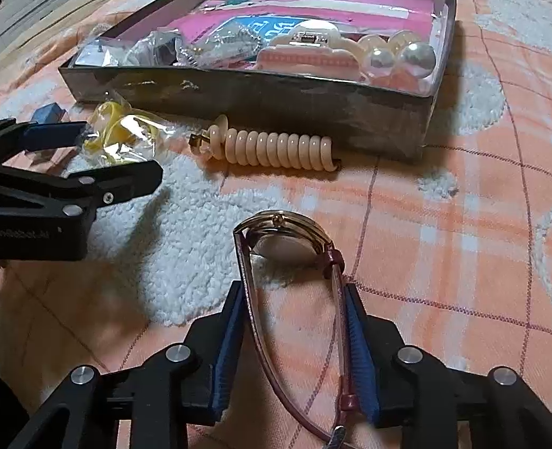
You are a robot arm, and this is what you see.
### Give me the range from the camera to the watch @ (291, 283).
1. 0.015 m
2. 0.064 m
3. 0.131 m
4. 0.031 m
3

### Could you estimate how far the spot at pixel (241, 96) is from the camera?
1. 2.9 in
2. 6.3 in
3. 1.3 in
2

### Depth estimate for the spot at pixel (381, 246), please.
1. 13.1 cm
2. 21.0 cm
1

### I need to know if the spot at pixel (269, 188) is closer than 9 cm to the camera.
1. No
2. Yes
1

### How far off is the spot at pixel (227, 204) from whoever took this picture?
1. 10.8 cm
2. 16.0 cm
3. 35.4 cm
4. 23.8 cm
2

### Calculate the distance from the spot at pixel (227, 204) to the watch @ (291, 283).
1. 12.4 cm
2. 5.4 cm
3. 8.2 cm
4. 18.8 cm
2

